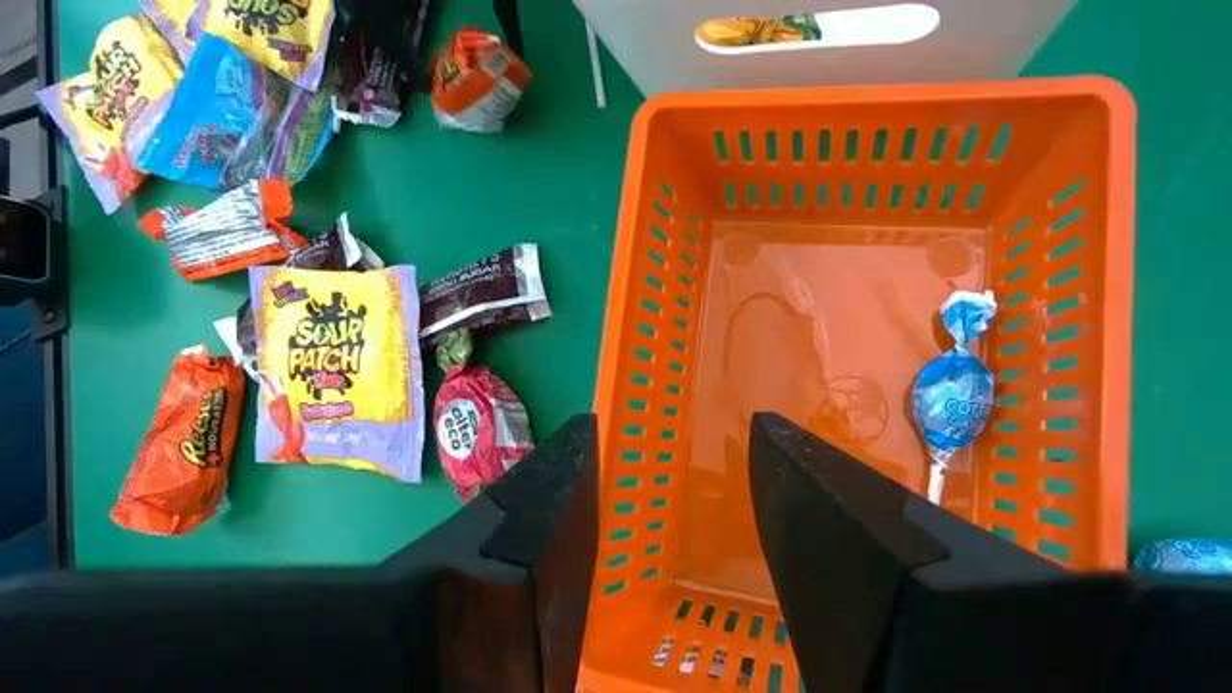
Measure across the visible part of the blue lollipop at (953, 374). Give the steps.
Actual span ~ 4.9 cm
Edges: (951, 463), (955, 292)
Span in the image = sqrt((955 - 951)**2 + (463 - 292)**2) = 171 px
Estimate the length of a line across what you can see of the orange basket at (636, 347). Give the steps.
Actual span ~ 11.4 cm
Edges: (597, 378), (1128, 392)
Span in the image = sqrt((1128 - 597)**2 + (392 - 378)**2) = 531 px
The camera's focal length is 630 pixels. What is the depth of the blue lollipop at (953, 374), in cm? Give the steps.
Depth = focal length * actual span / span in the image = 630 * 4.9 / 171 = 18.1 cm
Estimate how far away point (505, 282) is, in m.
0.225
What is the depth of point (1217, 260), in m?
0.171
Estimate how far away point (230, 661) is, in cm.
3.5
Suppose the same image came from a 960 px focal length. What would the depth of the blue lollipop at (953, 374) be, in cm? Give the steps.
Depth = focal length * actual span / span in the image = 960 * 4.9 / 171 = 27.5 cm
